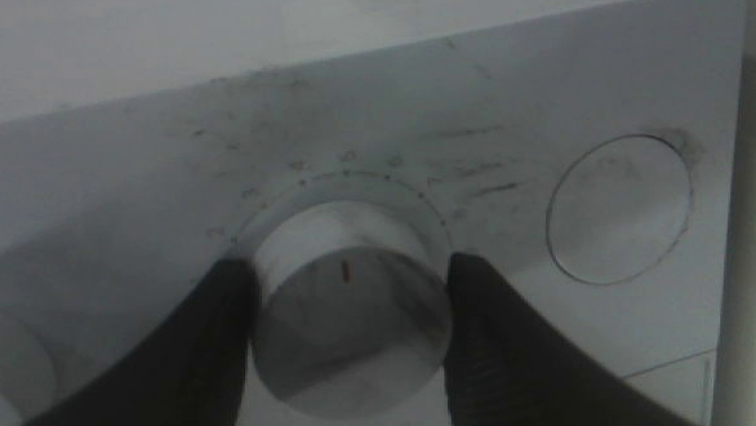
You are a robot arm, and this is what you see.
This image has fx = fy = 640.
| sideways alignment to the round button at pixel [617, 209] | right by 6 cm |
| the round button at pixel [617, 209] camera distance | 14 cm |
